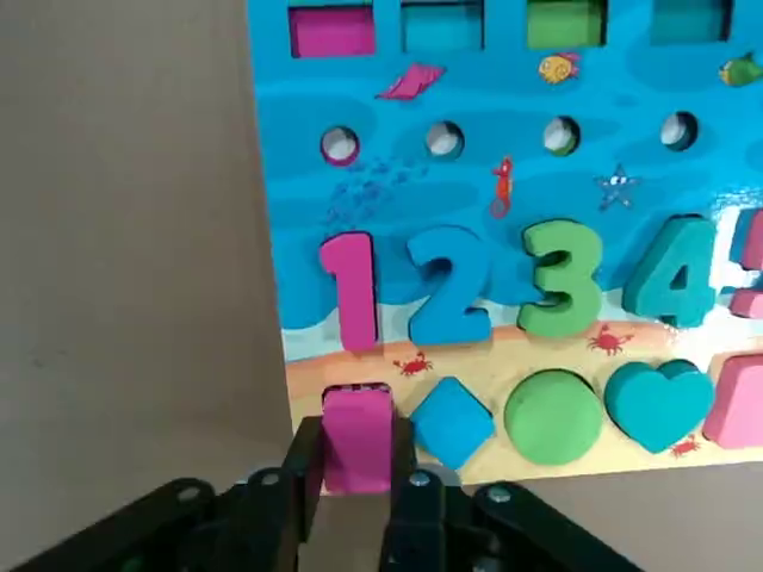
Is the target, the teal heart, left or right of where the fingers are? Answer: right
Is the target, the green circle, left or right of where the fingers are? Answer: right
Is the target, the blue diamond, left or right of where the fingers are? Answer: right
